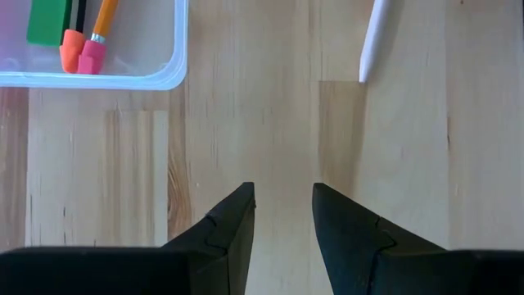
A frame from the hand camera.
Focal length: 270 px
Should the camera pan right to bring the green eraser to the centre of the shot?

no

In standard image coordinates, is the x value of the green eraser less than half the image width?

yes

